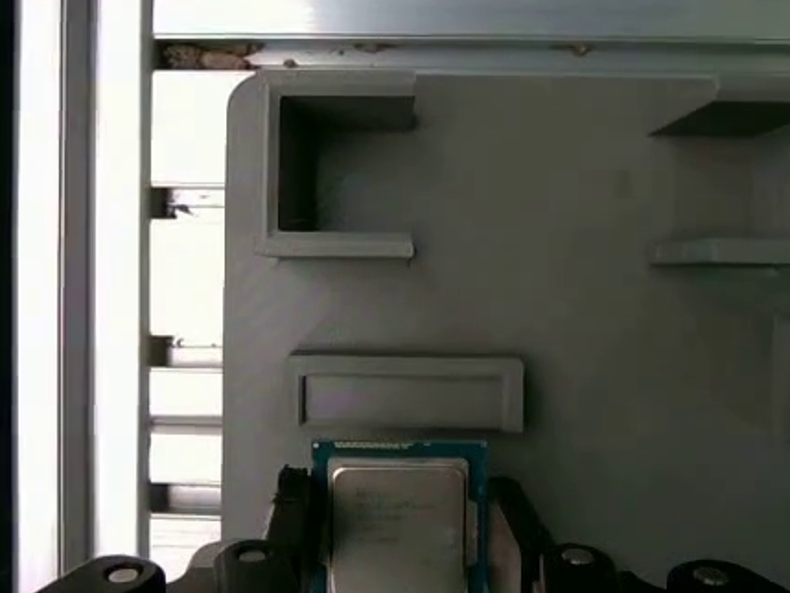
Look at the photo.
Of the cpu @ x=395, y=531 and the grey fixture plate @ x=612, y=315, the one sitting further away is the grey fixture plate.
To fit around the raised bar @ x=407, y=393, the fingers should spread 1.8 cm.
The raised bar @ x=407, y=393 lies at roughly 17.8 cm from the camera.
